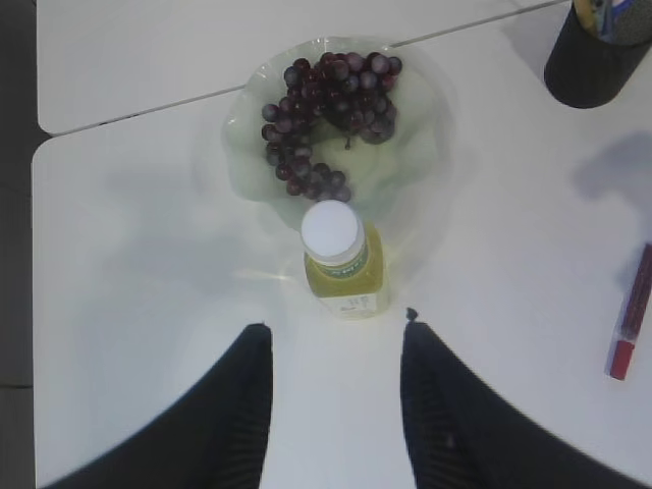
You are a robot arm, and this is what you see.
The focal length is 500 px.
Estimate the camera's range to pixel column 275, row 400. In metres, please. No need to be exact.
approx. 0.49 metres
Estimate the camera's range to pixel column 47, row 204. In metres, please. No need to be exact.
approx. 0.60 metres
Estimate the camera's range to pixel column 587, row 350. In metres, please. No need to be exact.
approx. 0.46 metres
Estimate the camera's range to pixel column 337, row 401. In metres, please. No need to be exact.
approx. 0.48 metres
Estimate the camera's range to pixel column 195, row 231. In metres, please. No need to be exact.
approx. 0.56 metres
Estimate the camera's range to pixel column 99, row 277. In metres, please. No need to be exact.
approx. 0.56 metres
